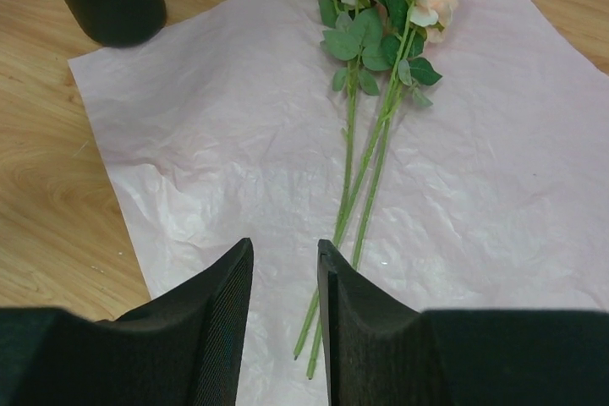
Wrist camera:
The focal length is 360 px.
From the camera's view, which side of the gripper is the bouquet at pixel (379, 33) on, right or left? right
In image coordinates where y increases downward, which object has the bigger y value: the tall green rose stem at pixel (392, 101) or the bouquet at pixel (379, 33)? the tall green rose stem
